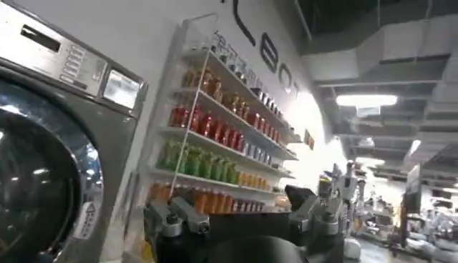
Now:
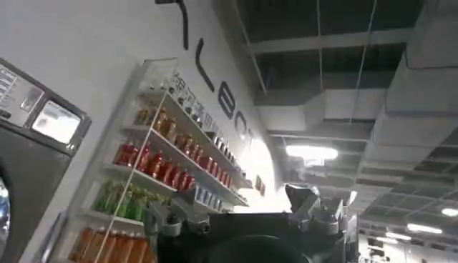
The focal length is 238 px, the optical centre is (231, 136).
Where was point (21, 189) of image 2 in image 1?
[105, 149]
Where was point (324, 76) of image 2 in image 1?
[383, 9]
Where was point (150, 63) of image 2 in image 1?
[190, 23]
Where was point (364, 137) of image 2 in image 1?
[433, 77]
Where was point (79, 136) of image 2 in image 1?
[140, 101]
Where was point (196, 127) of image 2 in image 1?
[241, 84]
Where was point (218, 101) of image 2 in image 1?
[260, 55]
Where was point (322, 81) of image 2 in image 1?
[380, 16]
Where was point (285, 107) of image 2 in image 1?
[335, 53]
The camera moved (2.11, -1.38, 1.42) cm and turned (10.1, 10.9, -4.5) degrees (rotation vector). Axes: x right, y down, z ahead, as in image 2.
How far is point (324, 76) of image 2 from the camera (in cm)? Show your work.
Same point in image 1: (383, 9)
Lens distortion: small
Without the rotation = (383, 9) rotated by (-10.1, -10.9, 4.5) degrees = (324, 76)
Disparity in x = 324 - 324 = 0 px, too small to triangulate
Estimated depth ≈ 532.1 cm
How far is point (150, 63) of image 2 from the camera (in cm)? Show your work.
Same point in image 1: (190, 23)
Lens distortion: small
Without the rotation = (190, 23) rotated by (-10.1, -10.9, 4.5) degrees = (153, 62)
Disparity in x = 153 - 150 = 3 px, too small to triangulate
Estimated depth ≈ 218.4 cm
